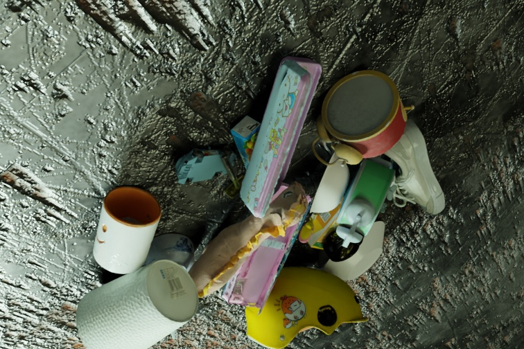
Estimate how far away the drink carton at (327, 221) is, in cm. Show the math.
Edge pixels: (341, 201), (321, 248)
Actual span parallel to the image plane ≈ 9.6 cm
Apparent span = √((341 − 321)² + (248 − 201)²) = 51 px
Focal length ≈ 640 px
Distance = focal length × actual span ÷ apparent span = 640 × 9.6 ÷ 51 = 120.5 cm
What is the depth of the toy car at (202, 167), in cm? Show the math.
Edge pixels: (174, 165), (235, 168)
Actual span parallel to the image plane ≈ 9.0 cm
Apparent span = √((235 − 174)² + (168 − 165)²) = 61 px
Distance = focal length × actual span ÷ apparent span = 640 × 9.0 ÷ 61 = 94.4 cm
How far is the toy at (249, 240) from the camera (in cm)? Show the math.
Edge pixels: (193, 282), (303, 190)
Actual span parallel to the image plane ≈ 22.8 cm
Apparent span = √((303 − 193)² + (282 − 190)²) = 143 px
Distance = focal length × actual span ÷ apparent span = 640 × 22.8 ÷ 143 = 102.0 cm
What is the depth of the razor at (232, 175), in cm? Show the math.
Edge pixels: (230, 152), (234, 197)
Actual span parallel to the image plane ≈ 6.9 cm
Apparent span = √((234 − 230)² + (197 − 152)²) = 45 px
Distance = focal length × actual span ÷ apparent span = 640 × 6.9 ÷ 45 = 98.1 cm
